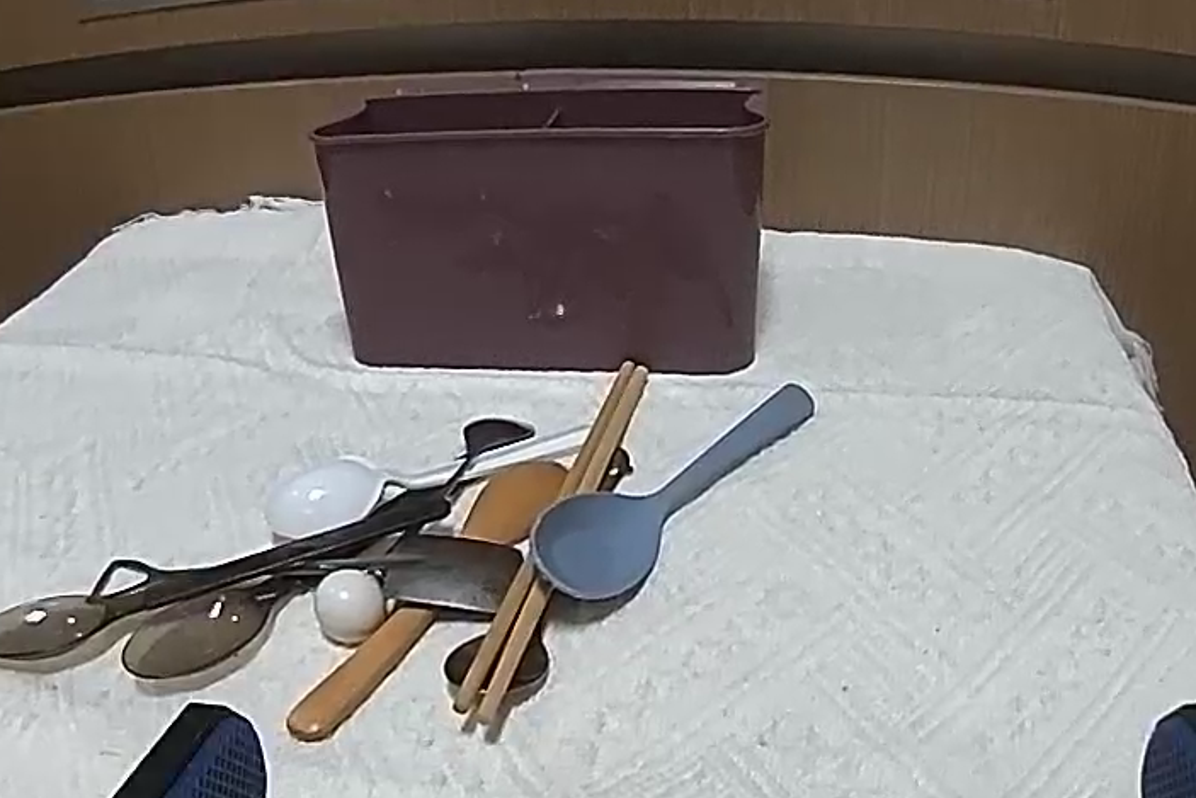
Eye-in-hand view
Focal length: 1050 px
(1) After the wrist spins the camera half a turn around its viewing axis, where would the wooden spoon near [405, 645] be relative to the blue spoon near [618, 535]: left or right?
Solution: right
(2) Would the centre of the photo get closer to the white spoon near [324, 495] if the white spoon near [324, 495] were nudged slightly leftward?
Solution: no
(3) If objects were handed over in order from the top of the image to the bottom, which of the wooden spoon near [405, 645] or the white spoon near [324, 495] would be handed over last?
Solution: the wooden spoon
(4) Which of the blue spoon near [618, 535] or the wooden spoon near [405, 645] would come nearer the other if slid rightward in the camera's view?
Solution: the wooden spoon
